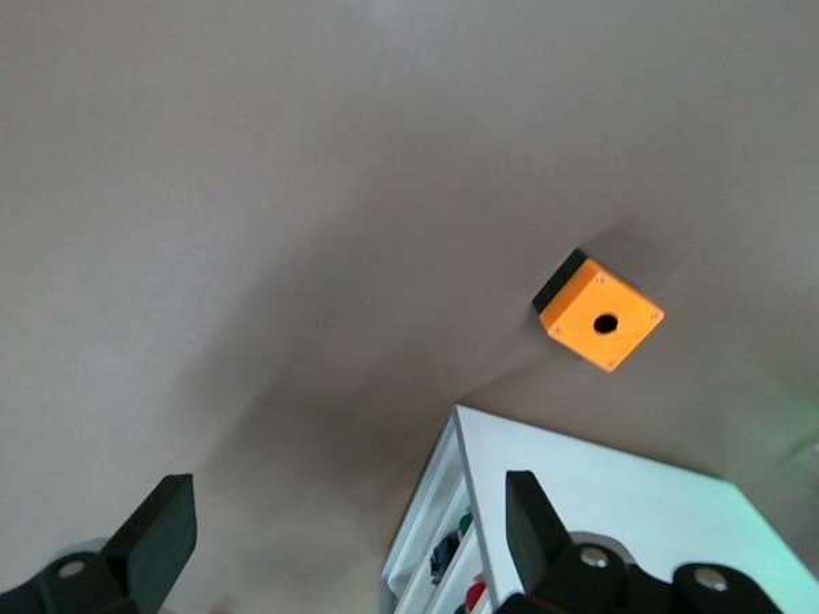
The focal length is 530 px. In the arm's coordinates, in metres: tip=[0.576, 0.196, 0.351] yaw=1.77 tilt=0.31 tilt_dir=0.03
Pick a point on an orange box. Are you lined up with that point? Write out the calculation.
Orange box: at (592, 312)
Spot straight below the gripper: (388, 195)
Gap right in the picture ≈ 0.179 m
Gap up in the picture ≈ -0.087 m
Picture right, in the arm's axes = (cos(yaw), sin(yaw)) = (cos(1.77), sin(1.77)) = (-0.198, 0.980)
Picture up, in the arm's axes = (-sin(yaw), cos(yaw)) = (-0.980, -0.198)
Move = gap right * picture right + gap up * picture up = 0.179 * (-0.198, 0.980) + (-0.087) * (-0.980, -0.198) = (0.050, 0.193) m
Goal = tip + move = (0.576, 0.196) + (0.050, 0.193) = (0.626, 0.389) m
Distance to move = sqrt(0.050^2 + 0.193^2) = 0.199 m
Lined up (within 0.02 m)? 0.199 >= 0.02, so no
